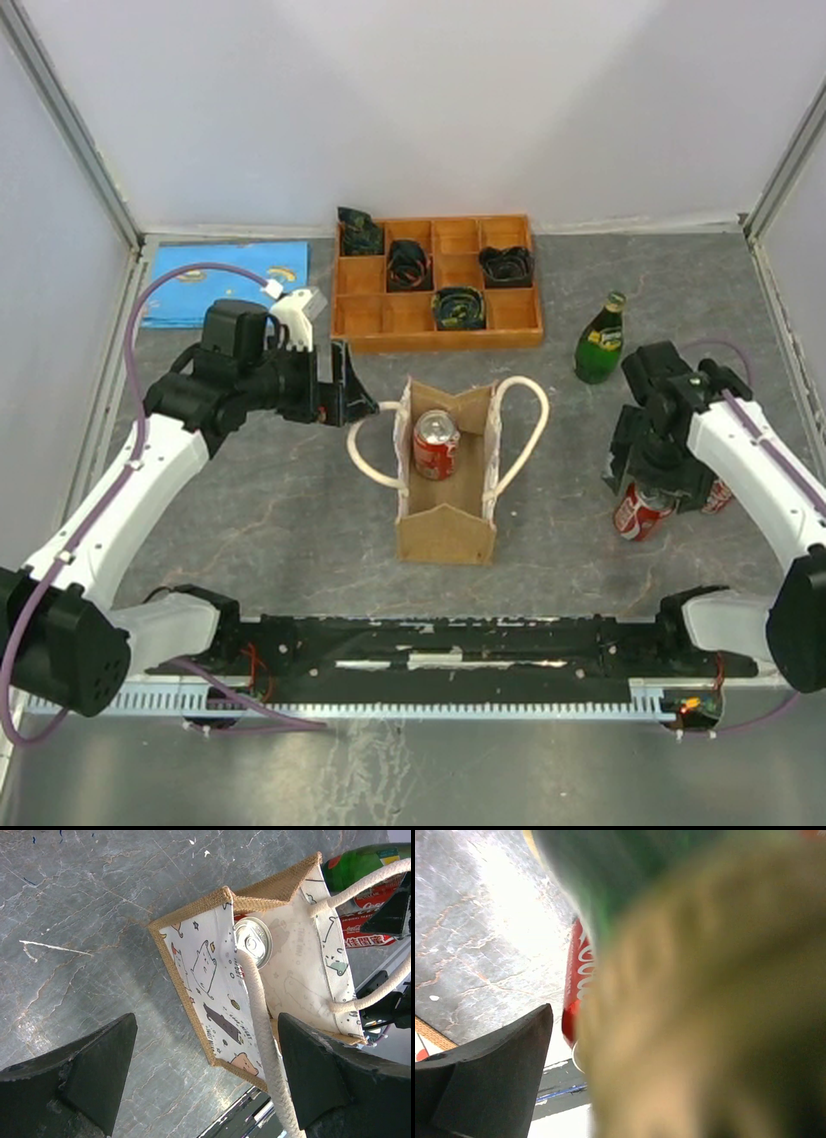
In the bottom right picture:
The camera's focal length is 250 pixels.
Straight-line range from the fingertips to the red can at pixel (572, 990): 0.03 metres.
